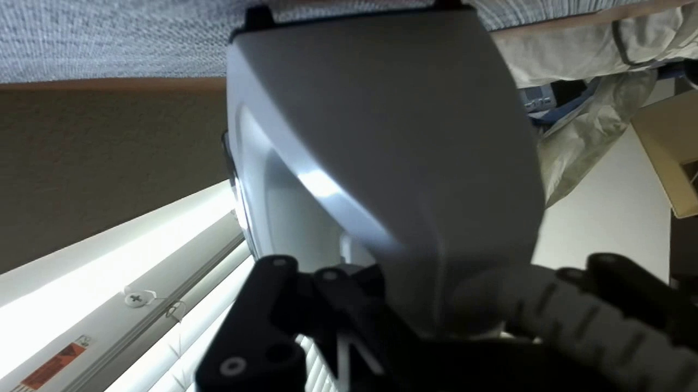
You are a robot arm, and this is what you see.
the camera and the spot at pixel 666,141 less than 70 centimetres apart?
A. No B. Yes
A. No
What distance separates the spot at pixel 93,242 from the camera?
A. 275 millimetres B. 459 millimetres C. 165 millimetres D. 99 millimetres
B. 459 millimetres
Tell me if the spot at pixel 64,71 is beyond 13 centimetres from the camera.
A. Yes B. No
A. Yes
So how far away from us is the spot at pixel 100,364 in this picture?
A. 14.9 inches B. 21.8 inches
A. 14.9 inches
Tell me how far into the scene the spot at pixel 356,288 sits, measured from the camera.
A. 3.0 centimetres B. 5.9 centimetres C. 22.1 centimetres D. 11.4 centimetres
D. 11.4 centimetres
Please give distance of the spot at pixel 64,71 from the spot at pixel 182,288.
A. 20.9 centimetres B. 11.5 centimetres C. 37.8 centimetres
C. 37.8 centimetres
